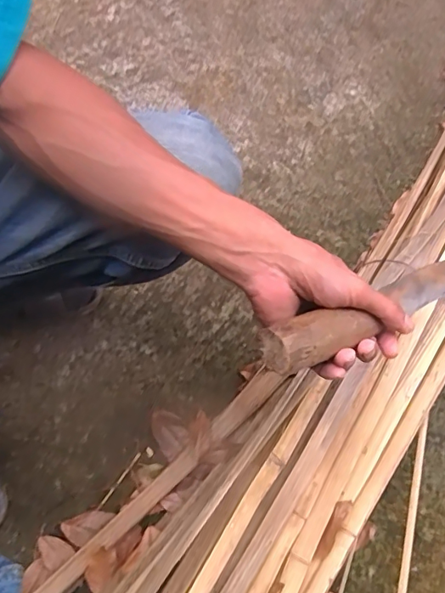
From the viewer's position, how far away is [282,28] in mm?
887

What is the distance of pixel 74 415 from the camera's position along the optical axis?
667 mm

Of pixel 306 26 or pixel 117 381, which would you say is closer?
pixel 117 381

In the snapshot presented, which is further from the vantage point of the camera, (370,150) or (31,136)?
(370,150)

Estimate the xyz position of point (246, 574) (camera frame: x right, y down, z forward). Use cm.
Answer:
(2.6, 29.7, 52.9)

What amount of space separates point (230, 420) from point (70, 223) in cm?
34.2

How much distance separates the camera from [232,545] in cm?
50.0

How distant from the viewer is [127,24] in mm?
904

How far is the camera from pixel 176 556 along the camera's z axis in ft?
1.69

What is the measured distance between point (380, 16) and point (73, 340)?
2.486 ft

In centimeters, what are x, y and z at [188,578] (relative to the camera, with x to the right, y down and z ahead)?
(-3.7, 30.7, 54.3)

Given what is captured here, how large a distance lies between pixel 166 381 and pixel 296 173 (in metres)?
0.38

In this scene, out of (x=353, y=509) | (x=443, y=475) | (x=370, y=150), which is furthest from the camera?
(x=370, y=150)

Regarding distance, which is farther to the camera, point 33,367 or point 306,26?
point 306,26

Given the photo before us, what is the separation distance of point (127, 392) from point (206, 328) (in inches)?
5.39

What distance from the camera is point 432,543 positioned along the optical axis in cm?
59.0

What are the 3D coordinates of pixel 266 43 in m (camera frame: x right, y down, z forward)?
(0.078, -0.442, 0.876)

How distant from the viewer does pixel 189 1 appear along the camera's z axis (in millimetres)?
912

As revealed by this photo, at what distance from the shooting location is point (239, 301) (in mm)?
713

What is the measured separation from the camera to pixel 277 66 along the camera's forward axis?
2.820ft

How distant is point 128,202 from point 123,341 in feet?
1.20

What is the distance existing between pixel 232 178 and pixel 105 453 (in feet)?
1.35

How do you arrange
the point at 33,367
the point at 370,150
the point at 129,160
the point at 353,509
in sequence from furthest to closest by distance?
1. the point at 370,150
2. the point at 33,367
3. the point at 353,509
4. the point at 129,160
